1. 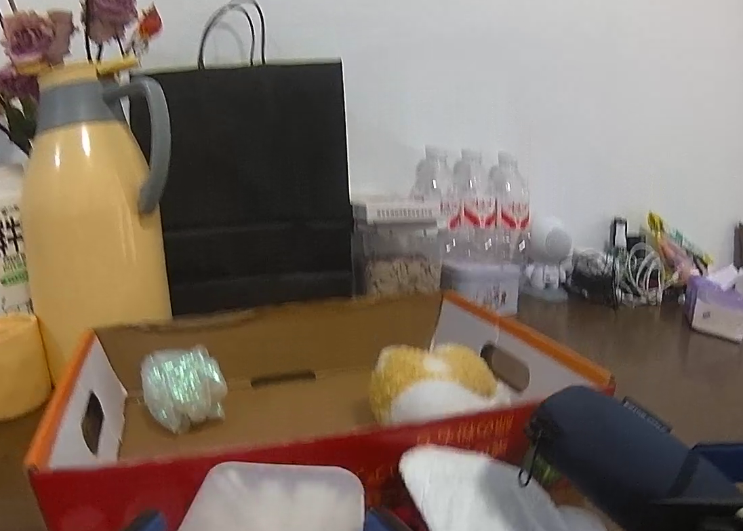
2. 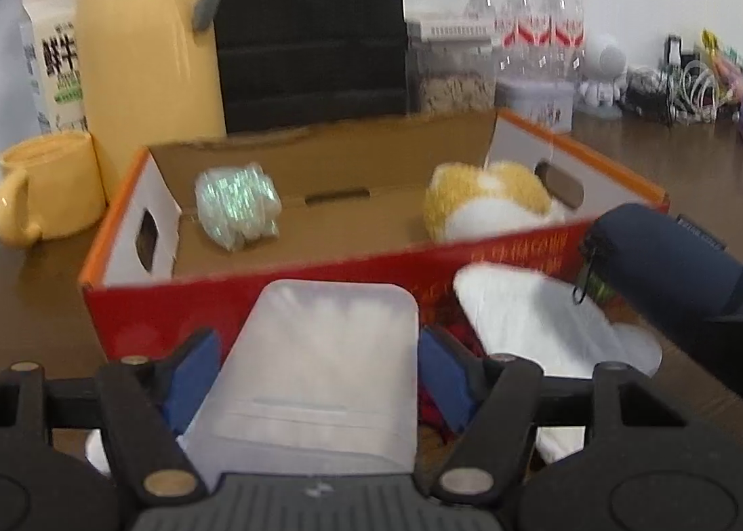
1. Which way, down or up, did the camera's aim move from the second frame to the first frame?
up
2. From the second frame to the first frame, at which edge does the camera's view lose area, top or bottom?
bottom
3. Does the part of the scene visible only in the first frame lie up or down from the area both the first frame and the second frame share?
up
